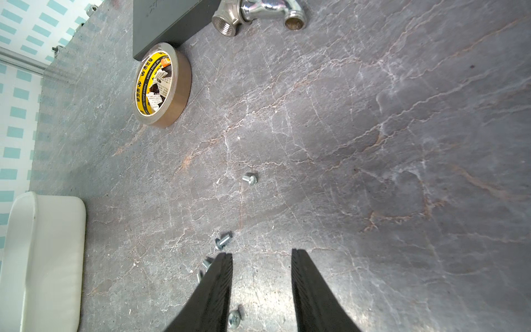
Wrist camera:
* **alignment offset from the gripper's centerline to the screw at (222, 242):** 39 millimetres to the left, 60 millimetres down
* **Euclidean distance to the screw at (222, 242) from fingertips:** 97 millimetres
